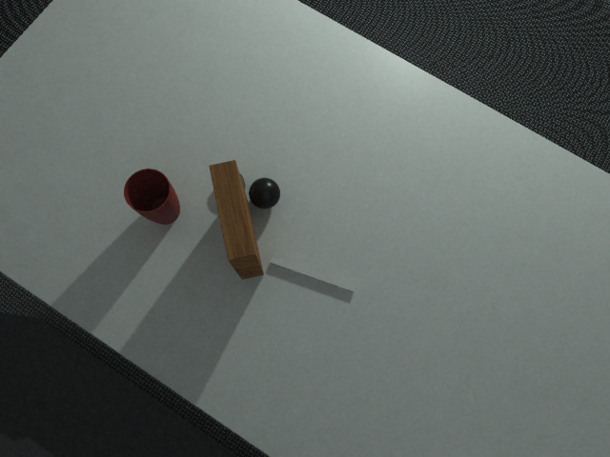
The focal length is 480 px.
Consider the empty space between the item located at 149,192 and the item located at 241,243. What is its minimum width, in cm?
7.5
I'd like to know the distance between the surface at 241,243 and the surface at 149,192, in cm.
27.2
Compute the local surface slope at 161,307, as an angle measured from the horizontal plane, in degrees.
0
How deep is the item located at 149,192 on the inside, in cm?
11.4
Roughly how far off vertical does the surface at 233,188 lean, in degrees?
90
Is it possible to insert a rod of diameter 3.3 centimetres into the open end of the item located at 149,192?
Yes.
